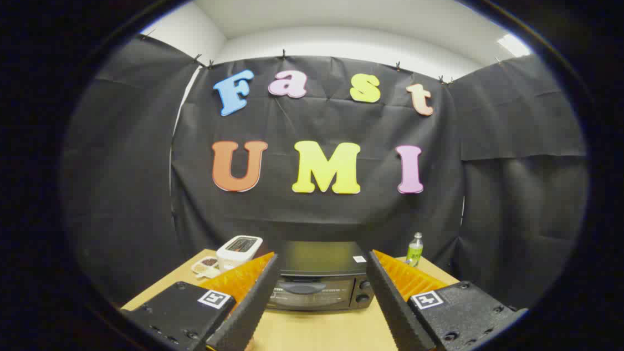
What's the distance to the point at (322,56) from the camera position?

106.3 cm

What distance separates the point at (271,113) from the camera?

99.7 cm

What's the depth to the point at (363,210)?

87.3 cm

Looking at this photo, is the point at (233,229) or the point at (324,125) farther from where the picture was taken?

the point at (324,125)

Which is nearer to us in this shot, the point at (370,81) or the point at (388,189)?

the point at (388,189)

